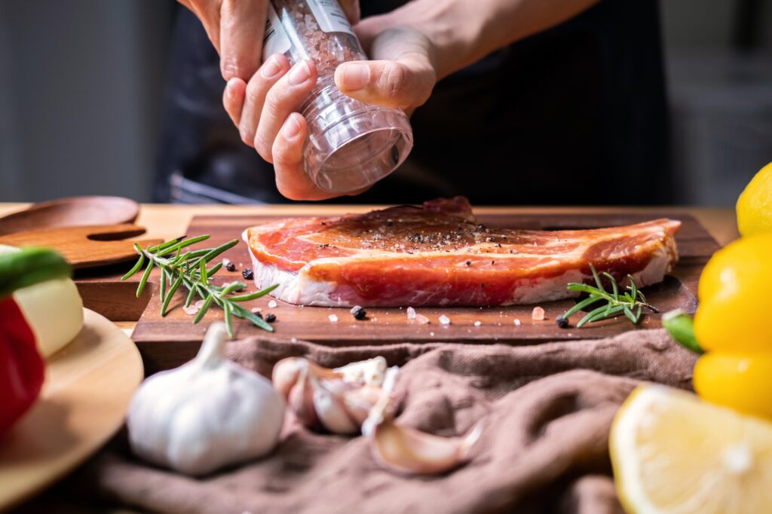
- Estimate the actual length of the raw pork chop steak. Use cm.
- 21.3 cm
